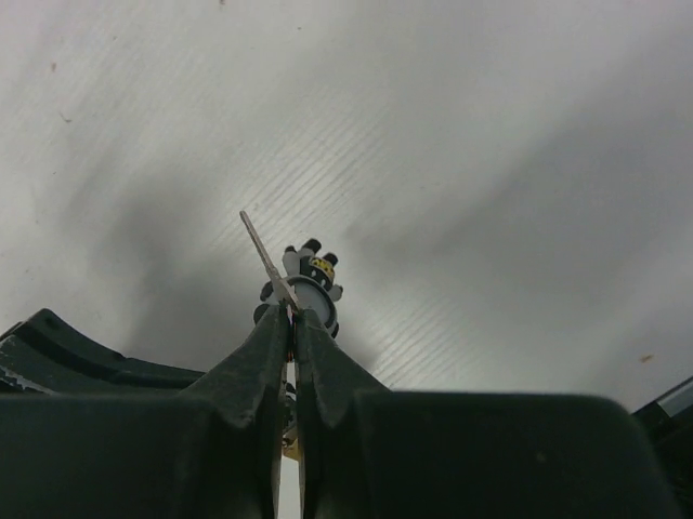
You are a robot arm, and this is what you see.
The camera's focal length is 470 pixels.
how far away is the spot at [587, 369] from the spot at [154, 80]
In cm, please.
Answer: 26.2cm
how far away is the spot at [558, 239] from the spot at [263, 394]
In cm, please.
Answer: 18.8cm
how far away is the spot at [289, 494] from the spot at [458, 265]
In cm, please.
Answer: 14.8cm
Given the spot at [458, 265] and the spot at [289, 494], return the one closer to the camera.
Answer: The spot at [289, 494]
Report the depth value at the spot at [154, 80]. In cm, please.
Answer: 24.1cm
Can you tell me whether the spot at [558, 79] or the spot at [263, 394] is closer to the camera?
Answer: The spot at [263, 394]
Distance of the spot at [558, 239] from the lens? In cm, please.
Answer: 22.6cm
